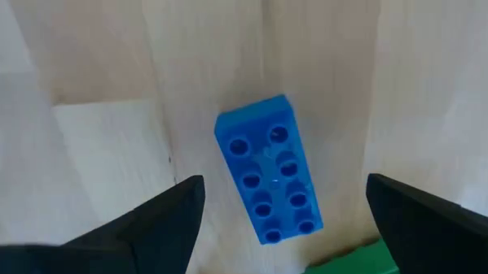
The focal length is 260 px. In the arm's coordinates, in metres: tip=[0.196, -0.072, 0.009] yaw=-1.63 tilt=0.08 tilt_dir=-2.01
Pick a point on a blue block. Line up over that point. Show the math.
Blue block: pixel (271, 180)
Where the gripper would land: (283, 188)
Error right in the picture ≈ -0.004 m
Error up in the picture ≈ 0.003 m
Picture right, in the arm's axes = (cos(yaw), sin(yaw)) = (cos(-1.63), sin(-1.63)) = (-0.059, -0.998)
Picture up, in the arm's axes = (-sin(yaw), cos(yaw)) = (0.998, -0.059)
Move = error right * picture right + error up * picture up = -0.004 * (-0.059, -0.998) + 0.003 * (0.998, -0.059) = (0.003, 0.004) m
New position = tip + move = (0.196, -0.072) + (0.003, 0.004) = (0.199, -0.068) m
Distance to move = sqrt(0.003^2 + 0.004^2) = 0.005 m
Already lined up (within 0.02 m)? 0.005 < 0.02, so yes
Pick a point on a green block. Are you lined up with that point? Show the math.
Green block: pixel (349, 269)
Where the gripper would land: (283, 188)
Error right in the picture ≈ 0.045 m
Error up in the picture ≈ -0.066 m
Picture right, in the arm's axes = (cos(yaw), sin(yaw)) = (cos(-1.63), sin(-1.63)) = (-0.059, -0.998)
Picture up, in the arm's axes = (-sin(yaw), cos(yaw)) = (0.998, -0.059)
Move = error right * picture right + error up * picture up = 0.045 * (-0.059, -0.998) + (-0.066) * (0.998, -0.059) = (-0.069, -0.041) m
New position = tip + move = (0.196, -0.072) + (-0.069, -0.041) = (0.127, -0.113) m
Distance to move = sqrt((-0.069)^2 + (-0.041)^2) = 0.080 m
Lined up (within 0.02 m)? 0.080 >= 0.02, so no
